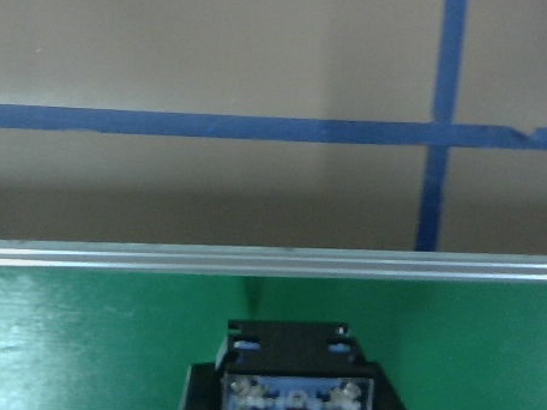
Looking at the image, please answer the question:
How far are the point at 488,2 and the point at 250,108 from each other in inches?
4.37

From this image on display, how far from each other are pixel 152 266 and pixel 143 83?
94 millimetres

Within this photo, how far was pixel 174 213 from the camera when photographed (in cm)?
24.7

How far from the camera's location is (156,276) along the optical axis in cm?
18.1

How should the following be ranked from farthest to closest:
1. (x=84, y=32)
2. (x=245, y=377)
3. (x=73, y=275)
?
(x=84, y=32), (x=73, y=275), (x=245, y=377)

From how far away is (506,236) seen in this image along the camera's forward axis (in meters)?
0.261

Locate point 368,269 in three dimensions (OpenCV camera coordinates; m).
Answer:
(0.031, 0.021, 0.186)

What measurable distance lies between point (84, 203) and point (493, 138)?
0.183 m

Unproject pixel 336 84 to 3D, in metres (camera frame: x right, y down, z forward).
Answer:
(0.027, -0.052, 0.242)

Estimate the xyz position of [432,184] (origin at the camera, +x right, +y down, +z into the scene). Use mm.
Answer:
(71, -9, 253)

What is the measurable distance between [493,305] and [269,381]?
9.5cm

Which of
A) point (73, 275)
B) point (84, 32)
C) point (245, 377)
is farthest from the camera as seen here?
point (84, 32)

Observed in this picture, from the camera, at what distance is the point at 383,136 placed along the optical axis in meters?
0.248

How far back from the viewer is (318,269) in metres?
0.183

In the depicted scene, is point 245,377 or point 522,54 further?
point 522,54

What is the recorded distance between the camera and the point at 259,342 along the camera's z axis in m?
0.147

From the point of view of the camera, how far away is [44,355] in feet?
0.598

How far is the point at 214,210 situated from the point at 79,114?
7.2 cm

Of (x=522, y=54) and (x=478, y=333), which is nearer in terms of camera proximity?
(x=478, y=333)

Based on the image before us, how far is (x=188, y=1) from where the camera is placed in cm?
23.1

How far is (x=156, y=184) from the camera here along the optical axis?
0.801 ft

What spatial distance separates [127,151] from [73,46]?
5.0 centimetres
